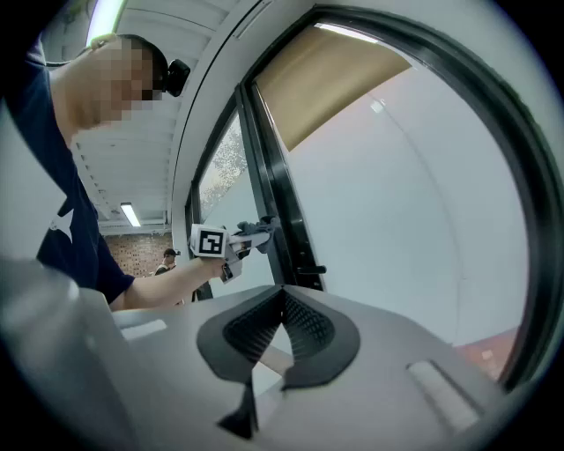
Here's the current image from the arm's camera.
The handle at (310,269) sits 40.2 centimetres from the camera.
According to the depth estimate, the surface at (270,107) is 55.5 centimetres from the camera.
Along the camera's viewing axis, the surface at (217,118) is 109.7 centimetres out.
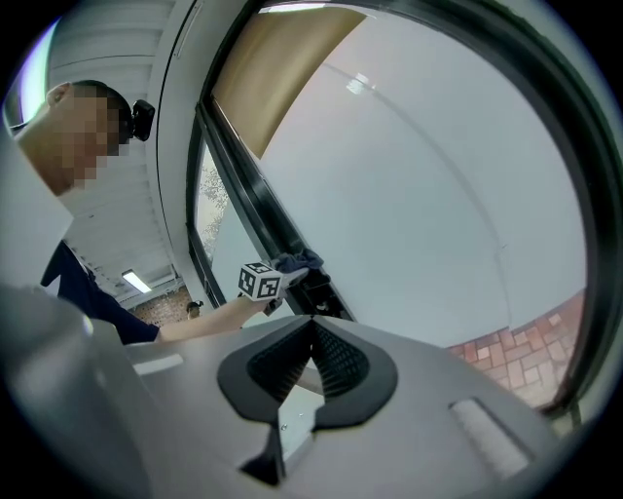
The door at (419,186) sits 23.4 centimetres from the camera.
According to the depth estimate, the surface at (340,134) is 29.4 centimetres from the camera.
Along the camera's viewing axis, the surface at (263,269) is 32.5 centimetres out.
